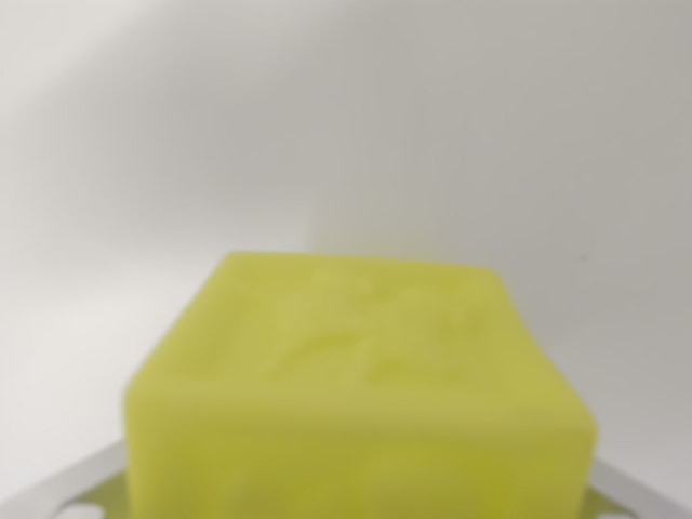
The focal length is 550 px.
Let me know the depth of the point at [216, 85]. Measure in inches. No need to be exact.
Estimated at 5 inches.
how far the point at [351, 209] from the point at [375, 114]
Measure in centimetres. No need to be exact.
That's roughly 2 centimetres.
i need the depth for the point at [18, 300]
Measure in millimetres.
137 millimetres or so.
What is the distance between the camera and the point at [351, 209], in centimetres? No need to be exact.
That's 13 centimetres.
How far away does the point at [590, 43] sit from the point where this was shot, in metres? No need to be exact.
Looks like 0.12 metres.
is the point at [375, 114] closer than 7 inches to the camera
yes
